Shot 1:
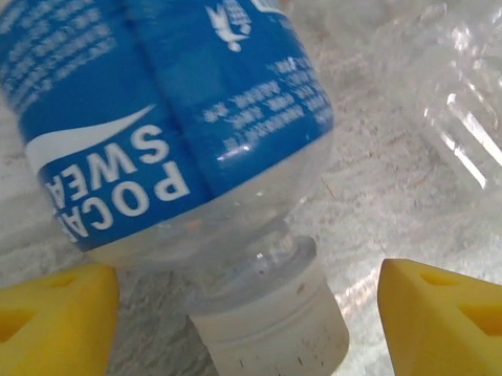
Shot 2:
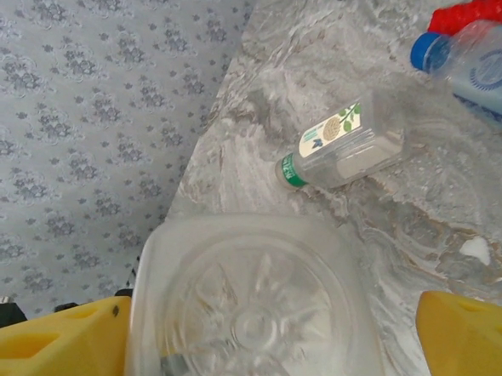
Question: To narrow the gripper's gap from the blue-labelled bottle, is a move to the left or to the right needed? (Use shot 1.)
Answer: left

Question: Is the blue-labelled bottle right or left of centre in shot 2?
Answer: right

